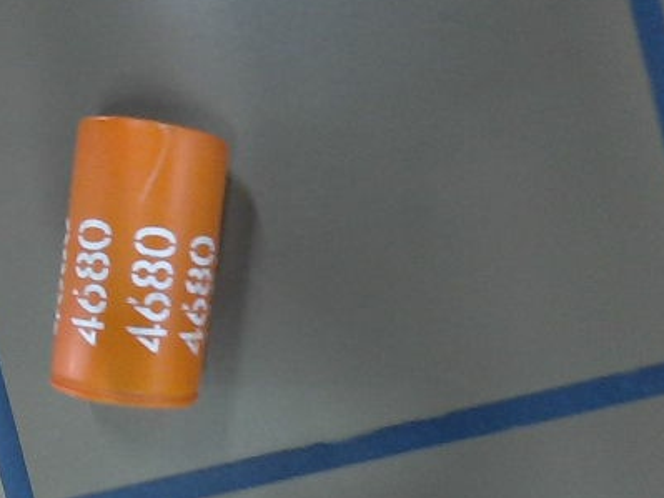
How wide does the orange cylinder at x=142, y=245 measure? In cm, please. Just the number.
4.5

How long is the orange cylinder at x=142, y=245 physically? In cm, please. Just the number.
8.1

Report the depth value at the orange cylinder at x=142, y=245. In cm, please. Just the number.
22.0

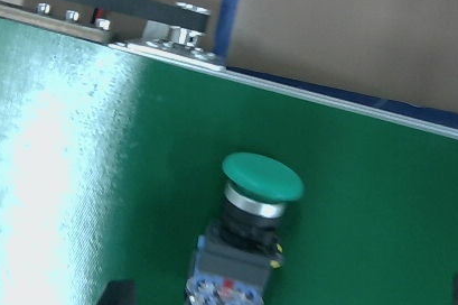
How wide does the green-capped button at x=264, y=178 measure? In cm, please. Just the number.
2.2

How long is the green-capped button at x=264, y=178 physically? In cm, please. Just the number.
4.1

Report the depth value at the green-capped button at x=264, y=178. In cm, please. Just the number.
24.5

